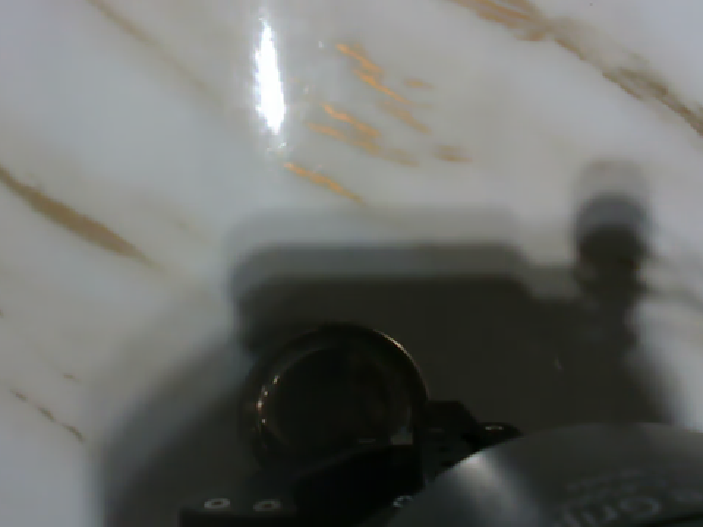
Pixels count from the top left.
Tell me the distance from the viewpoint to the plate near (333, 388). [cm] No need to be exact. Roughly 22 centimeters.
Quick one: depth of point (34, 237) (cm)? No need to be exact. Around 20 centimeters.
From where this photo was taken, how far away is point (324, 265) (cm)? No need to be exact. Roughly 21 centimeters from the viewpoint.
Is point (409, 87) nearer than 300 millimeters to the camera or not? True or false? true
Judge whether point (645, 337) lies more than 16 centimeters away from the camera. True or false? true
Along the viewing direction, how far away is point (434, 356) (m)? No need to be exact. Approximately 0.22 meters.
